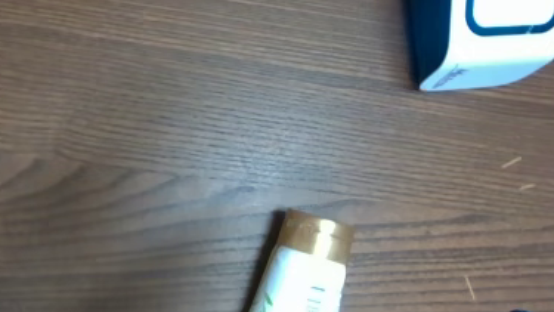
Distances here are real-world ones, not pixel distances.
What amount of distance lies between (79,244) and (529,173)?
1.151 feet

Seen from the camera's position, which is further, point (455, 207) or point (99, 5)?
point (455, 207)

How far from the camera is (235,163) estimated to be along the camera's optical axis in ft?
1.136

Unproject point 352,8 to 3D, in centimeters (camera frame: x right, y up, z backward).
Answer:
(5.8, 11.5, -38.1)

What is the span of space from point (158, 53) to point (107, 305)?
17.9cm

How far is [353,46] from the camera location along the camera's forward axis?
0.377 m

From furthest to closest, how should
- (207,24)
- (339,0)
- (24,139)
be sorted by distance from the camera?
(339,0)
(207,24)
(24,139)

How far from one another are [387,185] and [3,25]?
0.300 meters

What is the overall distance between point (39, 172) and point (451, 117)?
31.1 centimetres

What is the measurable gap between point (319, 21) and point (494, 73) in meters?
0.131

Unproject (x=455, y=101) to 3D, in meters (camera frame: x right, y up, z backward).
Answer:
(0.141, 0.043, -0.392)

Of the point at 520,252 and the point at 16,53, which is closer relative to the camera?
the point at 16,53

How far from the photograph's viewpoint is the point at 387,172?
1.222 ft

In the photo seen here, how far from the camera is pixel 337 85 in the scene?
1.216 feet

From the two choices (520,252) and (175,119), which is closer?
(175,119)

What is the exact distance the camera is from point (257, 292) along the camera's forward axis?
313mm

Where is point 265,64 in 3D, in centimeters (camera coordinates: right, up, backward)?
(-0.9, 6.8, -35.9)

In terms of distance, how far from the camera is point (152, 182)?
1.086 ft

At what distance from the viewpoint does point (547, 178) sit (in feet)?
1.325

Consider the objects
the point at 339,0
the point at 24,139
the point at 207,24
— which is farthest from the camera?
the point at 339,0

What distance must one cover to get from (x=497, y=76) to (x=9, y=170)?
35.3 centimetres

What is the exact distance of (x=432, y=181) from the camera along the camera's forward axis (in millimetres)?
380

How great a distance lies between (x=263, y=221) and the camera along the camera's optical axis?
0.346 meters
